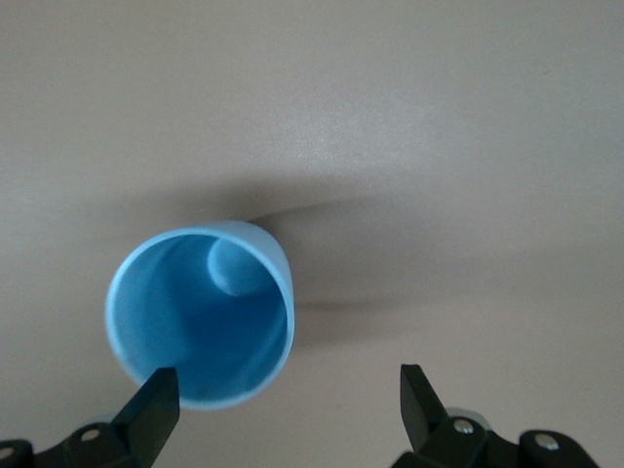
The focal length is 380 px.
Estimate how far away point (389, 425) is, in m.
0.281
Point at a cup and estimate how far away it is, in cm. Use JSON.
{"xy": [200, 302], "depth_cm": 24.0}
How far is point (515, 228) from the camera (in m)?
0.258
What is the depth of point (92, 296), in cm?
26.4
